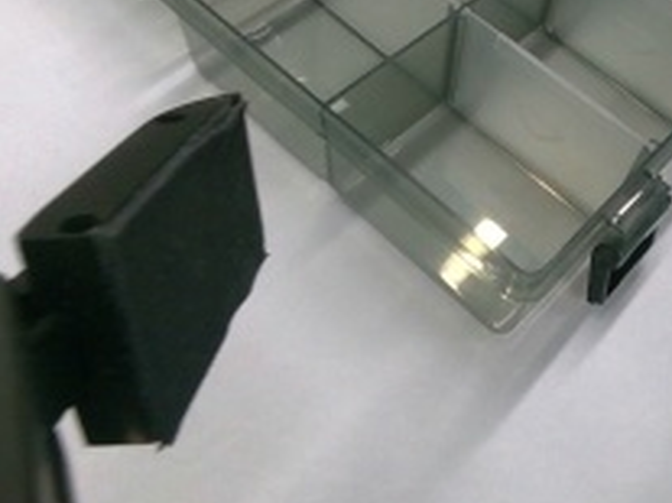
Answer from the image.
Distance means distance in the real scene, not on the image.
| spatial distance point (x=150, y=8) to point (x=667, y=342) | 18.9 centimetres |
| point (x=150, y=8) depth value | 23.6 centimetres |
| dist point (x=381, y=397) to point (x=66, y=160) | 11.0 centimetres |
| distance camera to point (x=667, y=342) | 17.9 centimetres |
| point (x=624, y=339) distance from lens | 18.0 centimetres |
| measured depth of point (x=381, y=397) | 17.7 centimetres |
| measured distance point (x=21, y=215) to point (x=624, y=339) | 16.3 centimetres |
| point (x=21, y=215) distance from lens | 20.4 centimetres |
